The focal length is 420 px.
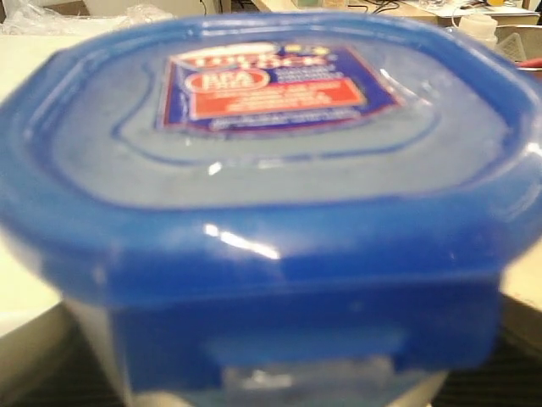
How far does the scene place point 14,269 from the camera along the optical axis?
9.92 inches

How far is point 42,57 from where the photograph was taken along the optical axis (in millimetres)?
541

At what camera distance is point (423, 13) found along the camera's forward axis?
1013 mm

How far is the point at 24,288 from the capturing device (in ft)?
0.789
